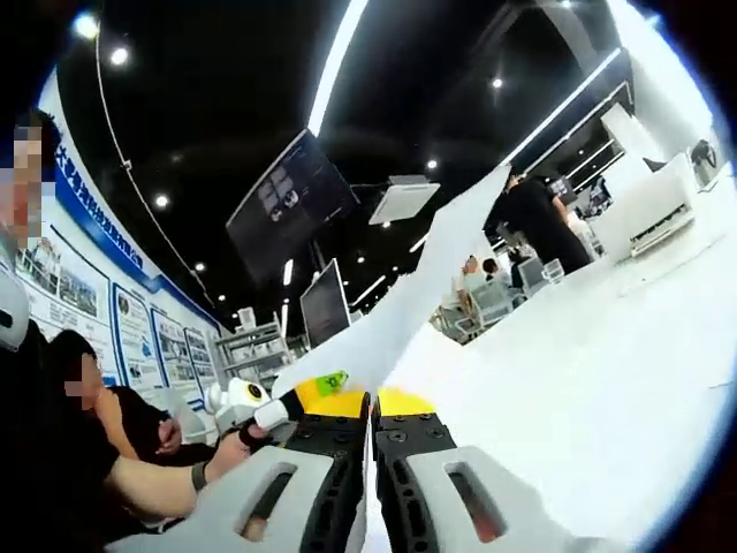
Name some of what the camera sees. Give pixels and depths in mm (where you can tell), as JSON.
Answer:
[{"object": "white table", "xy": [599, 380]}, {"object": "papers", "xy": [426, 288]}, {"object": "hanging screen", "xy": [288, 202], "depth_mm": 782}]

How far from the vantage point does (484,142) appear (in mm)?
2925

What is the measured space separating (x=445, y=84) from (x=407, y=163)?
126.7cm

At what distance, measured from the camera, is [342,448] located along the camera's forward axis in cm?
6.2

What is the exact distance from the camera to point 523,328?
47.5 centimetres

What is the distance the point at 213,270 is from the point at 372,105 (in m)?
3.429

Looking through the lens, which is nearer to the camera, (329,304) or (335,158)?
(329,304)

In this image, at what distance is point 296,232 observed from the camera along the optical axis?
0.799 metres

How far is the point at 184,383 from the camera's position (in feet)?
6.708

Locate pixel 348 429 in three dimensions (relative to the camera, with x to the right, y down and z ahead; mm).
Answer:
(-7, 53, 74)

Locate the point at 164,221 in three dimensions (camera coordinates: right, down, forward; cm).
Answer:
(-247.2, -70.8, 209.3)

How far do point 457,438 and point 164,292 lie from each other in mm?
3386

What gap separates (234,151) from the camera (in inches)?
74.59

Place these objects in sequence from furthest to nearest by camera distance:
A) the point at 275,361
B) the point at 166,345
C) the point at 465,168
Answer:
the point at 275,361 → the point at 465,168 → the point at 166,345

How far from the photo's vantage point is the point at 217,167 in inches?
76.97

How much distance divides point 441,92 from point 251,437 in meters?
2.990

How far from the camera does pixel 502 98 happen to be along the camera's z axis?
210.8cm

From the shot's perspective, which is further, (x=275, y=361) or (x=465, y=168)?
(x=275, y=361)
